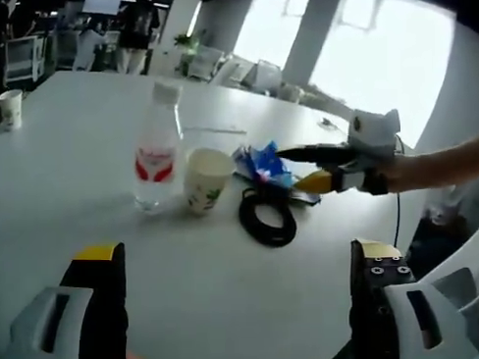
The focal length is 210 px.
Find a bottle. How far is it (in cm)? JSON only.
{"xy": [158, 149], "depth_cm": 21.9}
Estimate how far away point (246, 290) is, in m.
0.215
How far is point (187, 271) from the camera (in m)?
0.217
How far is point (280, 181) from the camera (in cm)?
39.0
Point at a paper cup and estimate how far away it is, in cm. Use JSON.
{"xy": [210, 167], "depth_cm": 32.2}
